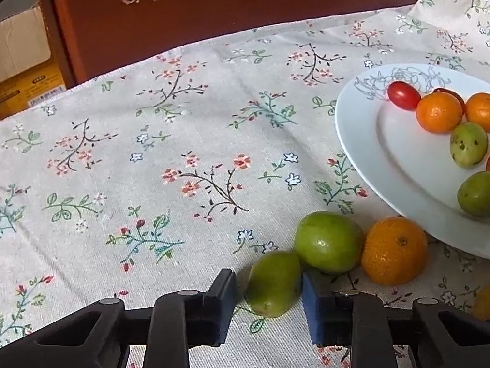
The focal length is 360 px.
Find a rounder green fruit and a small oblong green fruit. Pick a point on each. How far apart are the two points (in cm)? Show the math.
Rounder green fruit: at (329, 241), depth: about 16.1 cm
Small oblong green fruit: at (274, 283), depth: about 15.3 cm
Difference in the image plane: about 3.0 cm
Depth difference = 16.1 - 15.3 = 0.8 cm
Total distance = sqrt(difference in the image plane^2 + depth difference^2) = sqrt(3.0^2 + 0.8^2) = 3.1 cm
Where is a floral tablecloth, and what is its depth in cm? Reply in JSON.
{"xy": [126, 171], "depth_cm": 22.1}
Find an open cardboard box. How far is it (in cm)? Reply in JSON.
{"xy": [5, 60], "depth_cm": 31.4}
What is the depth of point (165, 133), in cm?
24.4
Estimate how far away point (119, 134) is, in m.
0.244
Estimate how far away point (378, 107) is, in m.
0.254
